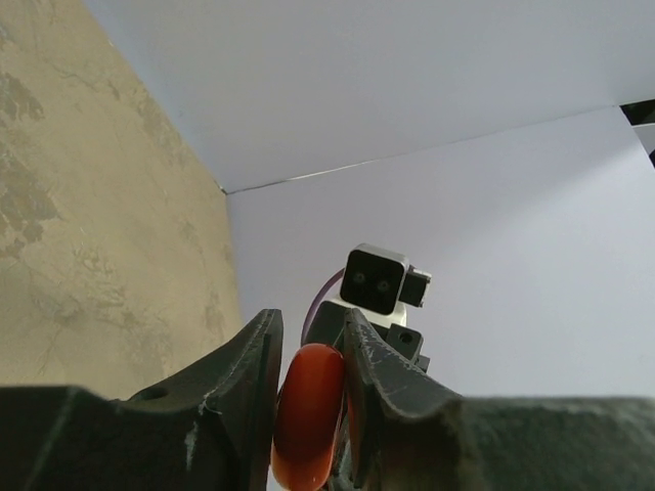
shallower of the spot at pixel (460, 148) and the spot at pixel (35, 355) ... the spot at pixel (35, 355)
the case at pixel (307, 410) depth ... 12 centimetres
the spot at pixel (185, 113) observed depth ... 64 centimetres
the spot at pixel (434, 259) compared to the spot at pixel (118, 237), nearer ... the spot at pixel (118, 237)
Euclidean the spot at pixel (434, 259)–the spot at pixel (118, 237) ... 59 centimetres
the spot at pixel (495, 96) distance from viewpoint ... 78 centimetres
